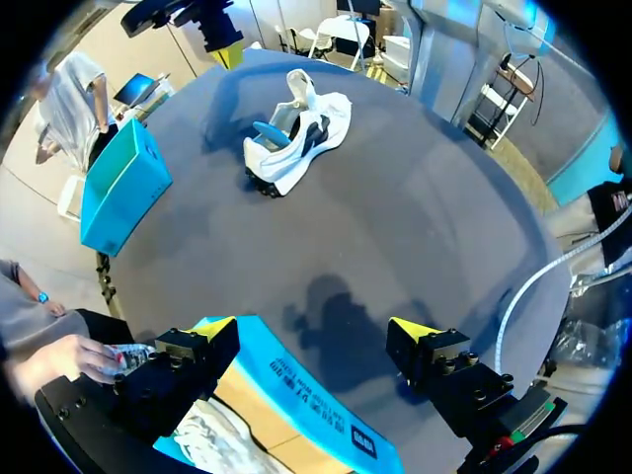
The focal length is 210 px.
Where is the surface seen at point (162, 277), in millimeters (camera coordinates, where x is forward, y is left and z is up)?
(366, 333, -79)

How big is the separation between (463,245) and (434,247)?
0.068 meters

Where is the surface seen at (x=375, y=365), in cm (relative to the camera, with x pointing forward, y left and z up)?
(27.8, -9.7, -19.6)

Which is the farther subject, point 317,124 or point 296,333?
point 317,124

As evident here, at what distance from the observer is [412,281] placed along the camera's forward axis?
1.019 feet

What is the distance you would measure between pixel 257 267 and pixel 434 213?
0.335m

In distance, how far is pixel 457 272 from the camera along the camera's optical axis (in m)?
0.303

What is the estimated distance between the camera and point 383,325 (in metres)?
0.297

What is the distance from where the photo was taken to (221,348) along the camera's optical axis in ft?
0.255

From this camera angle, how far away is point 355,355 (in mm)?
287

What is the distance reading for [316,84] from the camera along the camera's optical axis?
492 mm

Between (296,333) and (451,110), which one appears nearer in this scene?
(296,333)

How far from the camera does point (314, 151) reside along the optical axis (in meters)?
0.379

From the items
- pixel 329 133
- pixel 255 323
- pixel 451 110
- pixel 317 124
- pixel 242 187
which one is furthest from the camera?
pixel 451 110

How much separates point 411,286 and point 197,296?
38.2 centimetres

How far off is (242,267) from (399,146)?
40.0cm

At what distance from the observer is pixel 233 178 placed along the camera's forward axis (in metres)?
0.413
